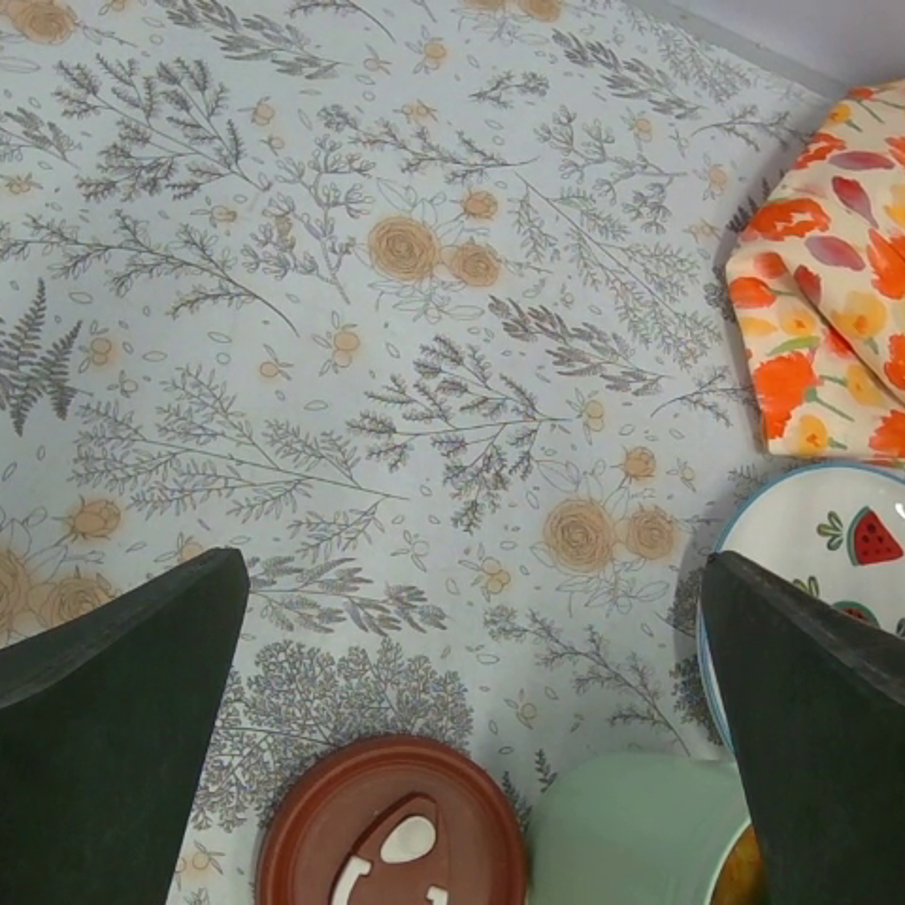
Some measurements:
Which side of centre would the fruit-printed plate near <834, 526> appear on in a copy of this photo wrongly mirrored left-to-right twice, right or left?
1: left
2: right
2
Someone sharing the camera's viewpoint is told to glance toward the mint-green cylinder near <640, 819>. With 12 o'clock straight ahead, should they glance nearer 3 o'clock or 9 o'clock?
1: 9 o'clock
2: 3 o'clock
2
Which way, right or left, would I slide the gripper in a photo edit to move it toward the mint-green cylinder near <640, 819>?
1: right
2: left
1
